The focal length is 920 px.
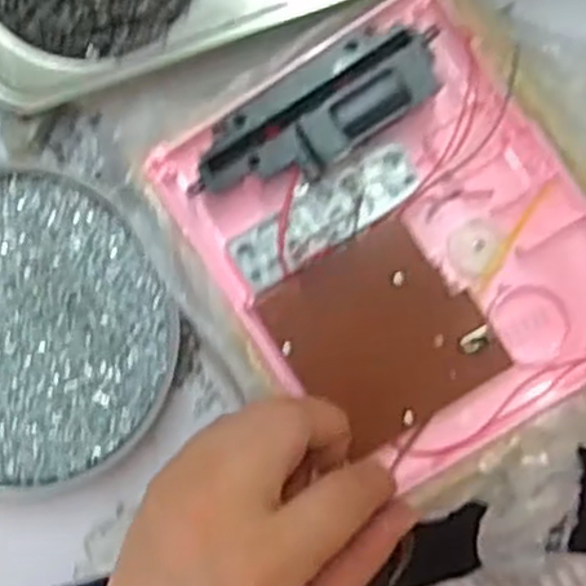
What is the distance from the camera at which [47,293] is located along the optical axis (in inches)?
15.37

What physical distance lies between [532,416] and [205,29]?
0.198 meters

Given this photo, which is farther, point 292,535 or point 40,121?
point 40,121

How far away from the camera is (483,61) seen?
0.355m

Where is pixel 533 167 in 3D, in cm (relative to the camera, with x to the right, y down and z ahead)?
(9.1, -4.8, 36.1)

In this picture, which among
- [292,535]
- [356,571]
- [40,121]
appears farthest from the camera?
[40,121]

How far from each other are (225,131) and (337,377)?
0.105 meters

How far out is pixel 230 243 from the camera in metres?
0.362

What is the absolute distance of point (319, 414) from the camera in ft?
1.081

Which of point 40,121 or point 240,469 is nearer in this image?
point 240,469

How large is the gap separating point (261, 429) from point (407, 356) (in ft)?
0.237

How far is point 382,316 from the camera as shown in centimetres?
36.3

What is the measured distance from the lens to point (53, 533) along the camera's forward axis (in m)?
0.401

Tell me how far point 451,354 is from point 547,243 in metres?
0.057

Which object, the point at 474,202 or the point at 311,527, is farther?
the point at 474,202

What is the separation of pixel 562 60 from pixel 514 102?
42 mm

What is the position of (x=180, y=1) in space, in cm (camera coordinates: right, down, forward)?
(-4.5, -11.5, 36.1)

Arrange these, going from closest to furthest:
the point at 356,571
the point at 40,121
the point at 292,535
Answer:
the point at 292,535, the point at 356,571, the point at 40,121

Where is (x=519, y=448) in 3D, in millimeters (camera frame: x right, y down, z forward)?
(86, 60, 366)

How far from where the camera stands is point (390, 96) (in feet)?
1.088

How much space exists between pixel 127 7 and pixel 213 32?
0.036 meters

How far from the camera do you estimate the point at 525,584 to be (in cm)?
40.5

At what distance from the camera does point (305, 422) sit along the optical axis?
0.321 metres
